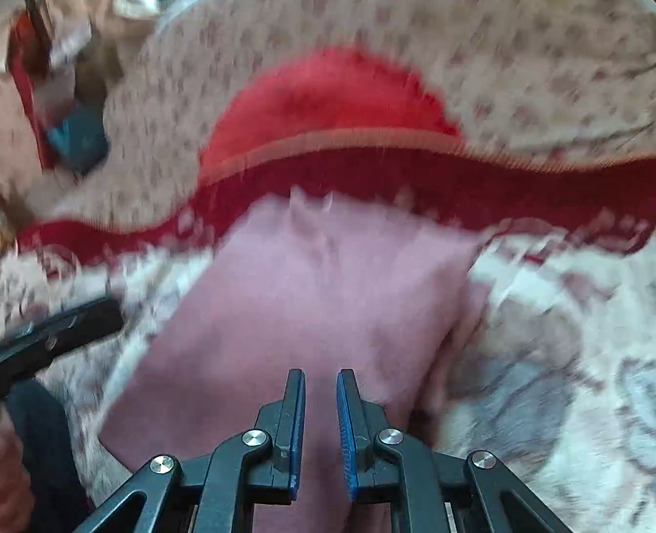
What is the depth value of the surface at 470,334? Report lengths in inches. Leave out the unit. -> 7.1
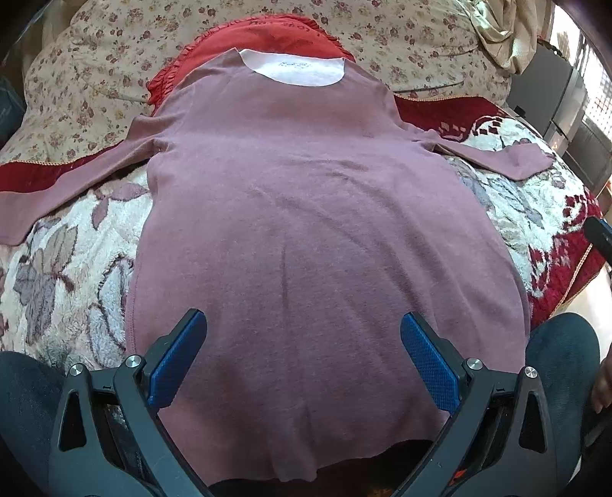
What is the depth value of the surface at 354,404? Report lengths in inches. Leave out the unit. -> 4.8
